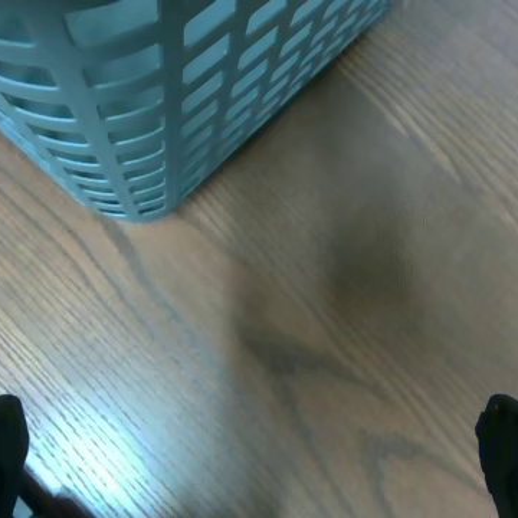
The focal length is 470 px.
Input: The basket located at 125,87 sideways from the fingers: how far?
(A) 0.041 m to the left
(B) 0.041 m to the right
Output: (A) 0.041 m to the left
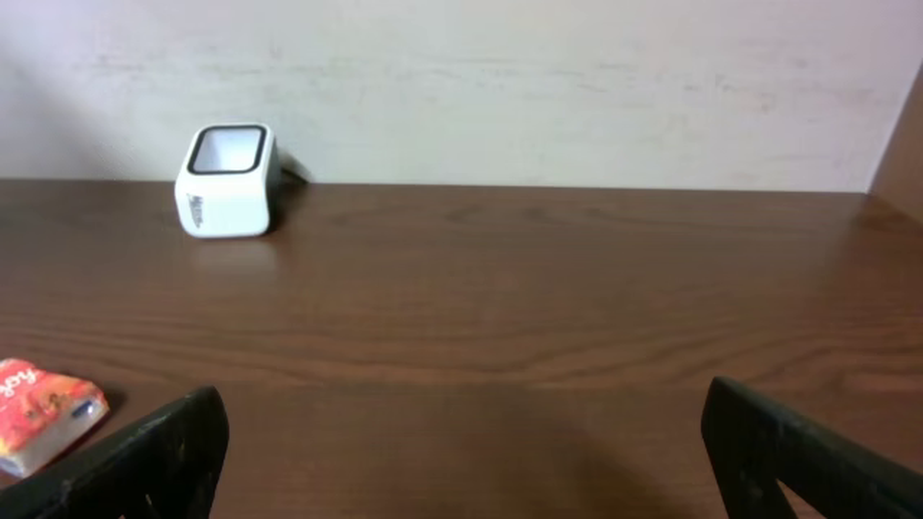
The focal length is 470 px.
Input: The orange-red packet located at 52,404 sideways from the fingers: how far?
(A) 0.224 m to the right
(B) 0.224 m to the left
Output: (B) 0.224 m to the left
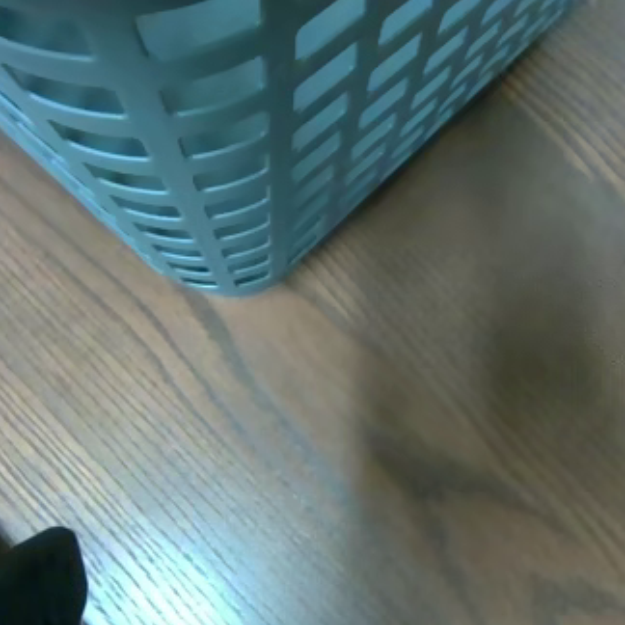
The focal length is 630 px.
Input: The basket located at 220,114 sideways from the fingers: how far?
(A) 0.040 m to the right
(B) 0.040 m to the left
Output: (B) 0.040 m to the left
